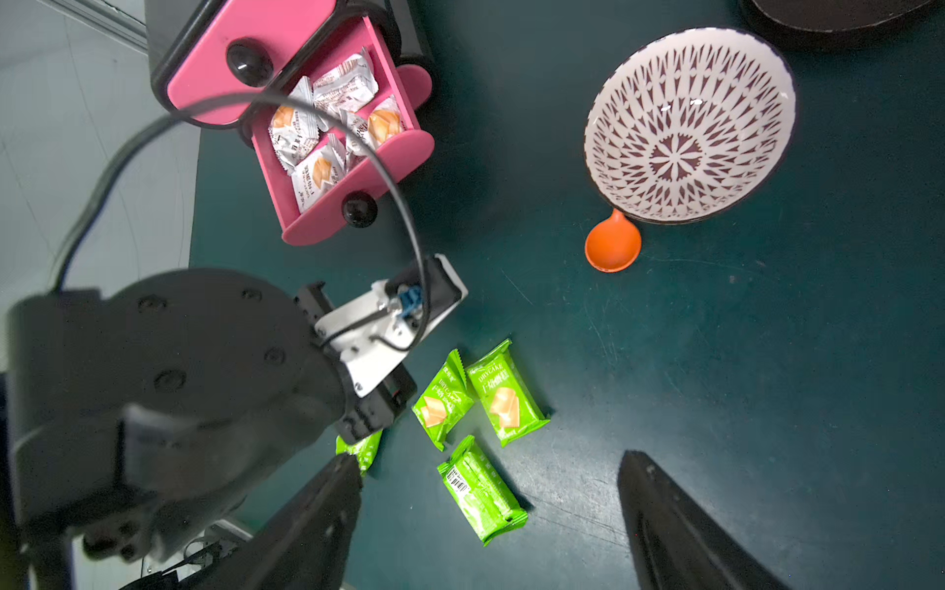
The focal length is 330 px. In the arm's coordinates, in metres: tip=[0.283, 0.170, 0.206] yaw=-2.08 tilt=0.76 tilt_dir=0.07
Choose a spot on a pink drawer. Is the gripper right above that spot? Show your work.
Pink drawer: at (404, 153)
Spot straight below the gripper: (594, 391)
Gap right in the picture: about -0.126 m
Gap up in the picture: about 0.179 m
Picture right, in the arm's axes = (cos(yaw), sin(yaw)) = (cos(-2.08), sin(-2.08)) = (-0.487, -0.873)
Picture up, in the arm's axes = (-sin(yaw), cos(yaw)) = (0.873, -0.487)
Move = gap right * picture right + gap up * picture up = -0.126 * (-0.487, -0.873) + 0.179 * (0.873, -0.487) = (0.218, 0.023) m
Goal = tip + move = (0.283, 0.170) + (0.218, 0.023) = (0.501, 0.193) m
Length of the move = sqrt(0.218^2 + 0.023^2) = 0.219 m
Lined up (within 0.02 m)? 0.219 >= 0.02, so no
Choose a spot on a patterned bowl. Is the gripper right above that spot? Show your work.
Patterned bowl: at (691, 123)
Spot straight below the gripper: (594, 391)
Gap right in the picture: about 0.079 m
Gap up in the picture: about 0.180 m
Picture right, in the arm's axes = (cos(yaw), sin(yaw)) = (cos(-2.08), sin(-2.08)) = (-0.487, -0.873)
Picture up, in the arm's axes = (-sin(yaw), cos(yaw)) = (0.873, -0.487)
Move = gap right * picture right + gap up * picture up = 0.079 * (-0.487, -0.873) + 0.180 * (0.873, -0.487) = (0.119, -0.157) m
Goal = tip + move = (0.283, 0.170) + (0.119, -0.157) = (0.402, 0.013) m
Length of the move = sqrt(0.119^2 + (-0.157)^2) = 0.197 m
Lined up (within 0.02 m)? 0.197 >= 0.02, so no
